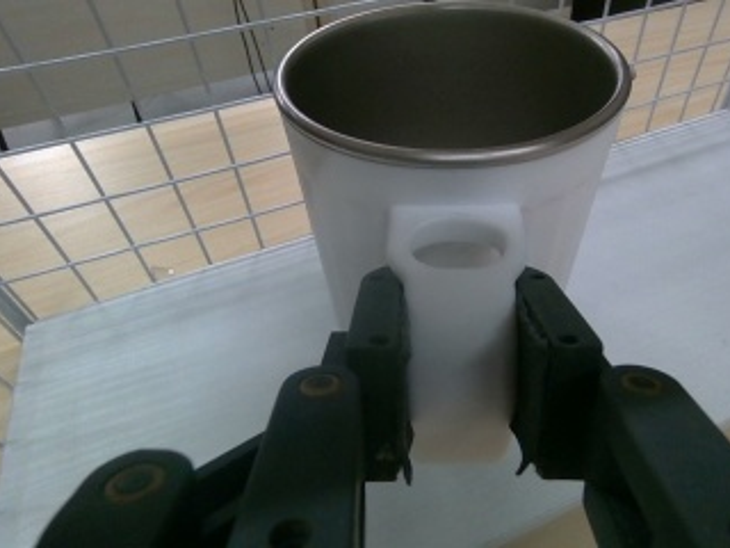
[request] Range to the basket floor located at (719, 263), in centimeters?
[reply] 19.9 cm.
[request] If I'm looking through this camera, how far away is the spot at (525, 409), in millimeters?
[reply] 83 mm.
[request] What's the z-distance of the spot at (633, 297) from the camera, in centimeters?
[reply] 19.2 cm.
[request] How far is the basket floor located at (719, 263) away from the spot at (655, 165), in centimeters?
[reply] 7.5 cm.
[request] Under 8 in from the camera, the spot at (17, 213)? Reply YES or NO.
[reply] NO.
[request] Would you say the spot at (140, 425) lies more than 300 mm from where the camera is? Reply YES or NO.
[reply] NO.
